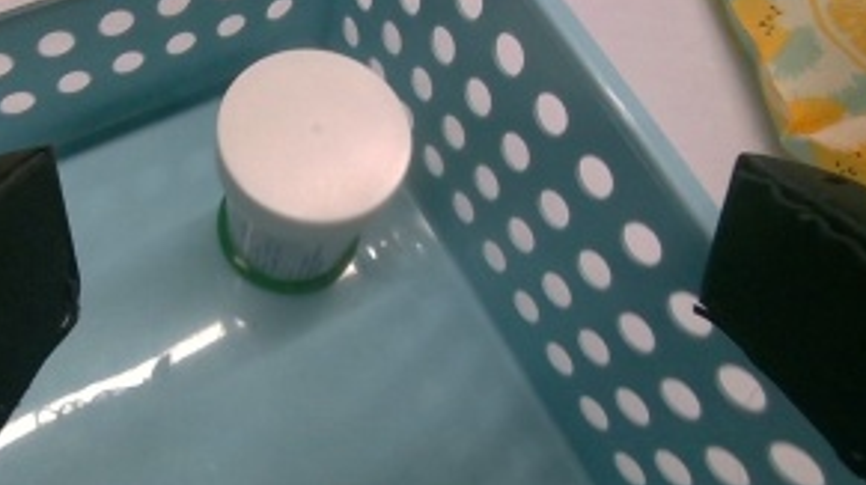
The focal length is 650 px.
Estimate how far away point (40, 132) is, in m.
0.174
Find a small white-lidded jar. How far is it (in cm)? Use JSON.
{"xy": [310, 168], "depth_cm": 12.9}
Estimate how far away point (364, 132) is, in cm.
13.4
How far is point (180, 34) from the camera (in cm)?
17.0
